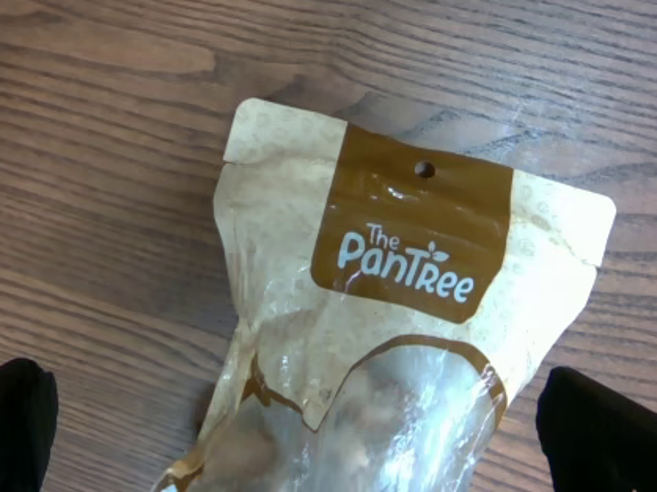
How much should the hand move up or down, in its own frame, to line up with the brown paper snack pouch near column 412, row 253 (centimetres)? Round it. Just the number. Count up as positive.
-2

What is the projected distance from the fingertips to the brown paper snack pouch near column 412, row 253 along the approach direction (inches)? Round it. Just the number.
3

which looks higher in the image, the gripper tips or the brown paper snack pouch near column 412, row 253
the brown paper snack pouch near column 412, row 253

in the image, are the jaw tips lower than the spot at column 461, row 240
yes

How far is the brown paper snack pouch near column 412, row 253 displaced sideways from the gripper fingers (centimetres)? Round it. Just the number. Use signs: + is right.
4

